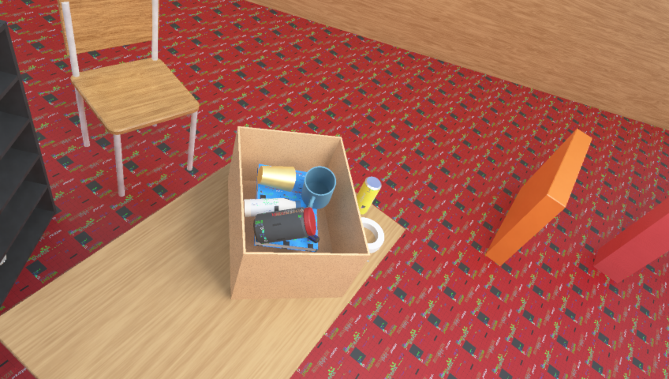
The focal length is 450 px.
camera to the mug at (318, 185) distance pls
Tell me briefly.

Maybe 127 cm.

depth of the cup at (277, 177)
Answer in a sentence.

That's 118 cm.

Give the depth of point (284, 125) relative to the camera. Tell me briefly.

294 cm from the camera.

